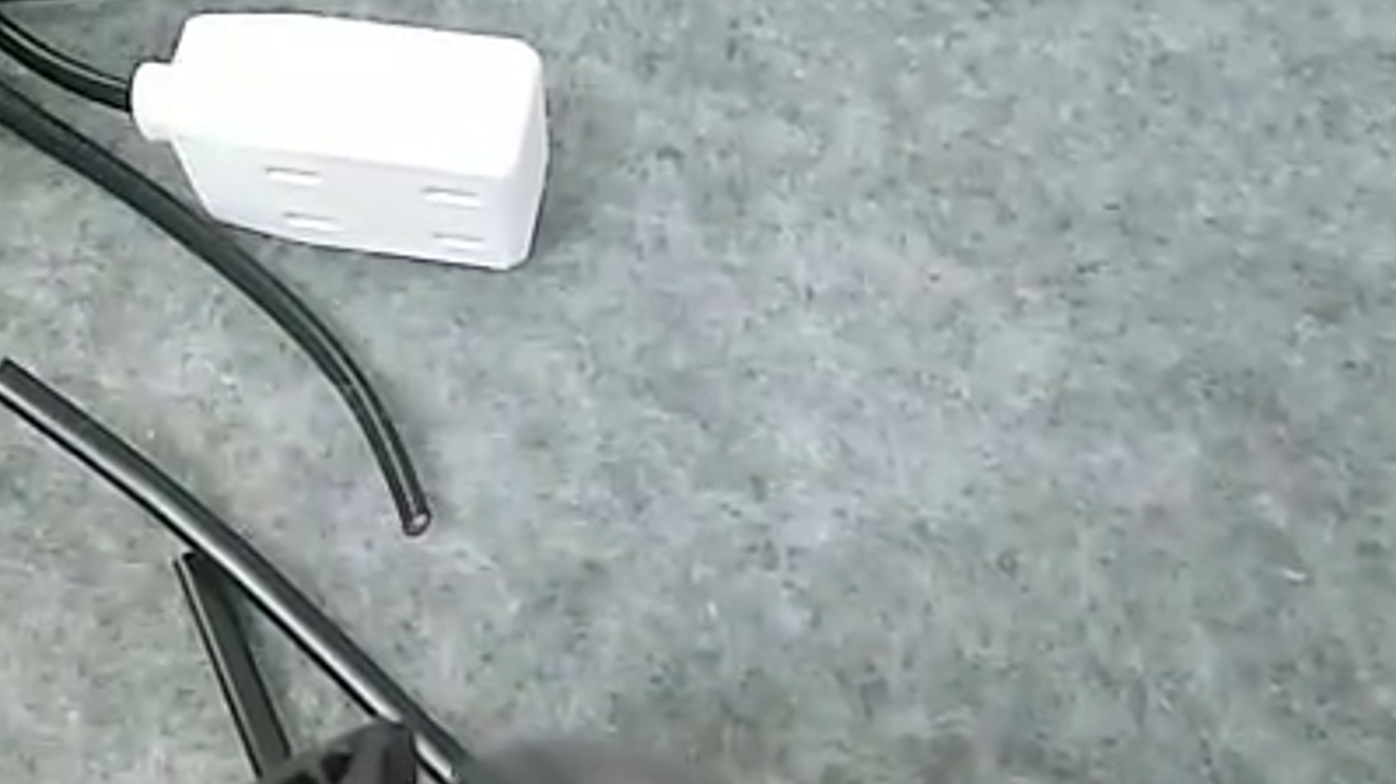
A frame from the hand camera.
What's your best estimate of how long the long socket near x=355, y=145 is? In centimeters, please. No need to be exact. 6 centimeters
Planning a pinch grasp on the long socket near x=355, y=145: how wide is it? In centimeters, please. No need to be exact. 3 centimeters
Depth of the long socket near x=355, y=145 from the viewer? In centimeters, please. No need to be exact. 21 centimeters
